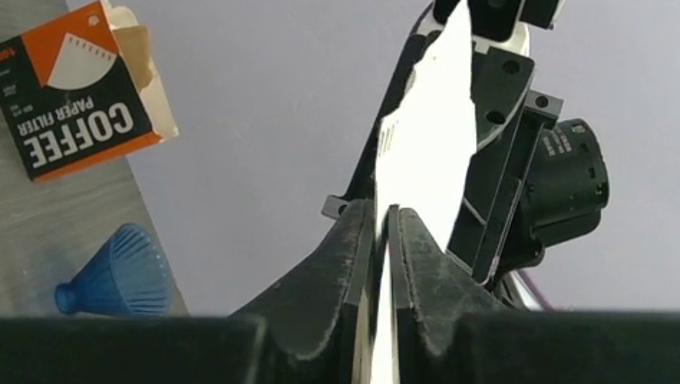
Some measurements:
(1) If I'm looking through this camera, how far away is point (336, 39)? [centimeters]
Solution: 80.8
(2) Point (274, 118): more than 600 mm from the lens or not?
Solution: yes
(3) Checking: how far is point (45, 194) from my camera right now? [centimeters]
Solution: 62.6
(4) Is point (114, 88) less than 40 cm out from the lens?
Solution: no
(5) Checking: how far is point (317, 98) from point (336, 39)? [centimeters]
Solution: 8.1
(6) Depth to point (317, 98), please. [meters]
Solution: 0.821
